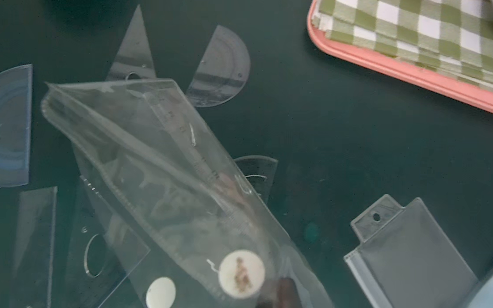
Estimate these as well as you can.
The spot at pixel (x=26, y=47) sits 301 mm from the camera.
Relative to the camera, the spot at pixel (x=400, y=170) sits at a depth of 273 mm.
The z-distance from the camera to the spot at pixel (x=303, y=242) is 256 mm.
The spot at pixel (x=411, y=291) has a depth from the camera of 245 mm.
The distance between the lens and the spot at pixel (x=25, y=167) is 271 mm.
The scene depth at the spot at pixel (x=267, y=203) is 264 mm.
The direct distance between the spot at pixel (x=303, y=242) and the spot at pixel (x=26, y=47) works out to 312 mm.
From where the picture was taken, the spot at pixel (x=332, y=275) is about 249 mm away.
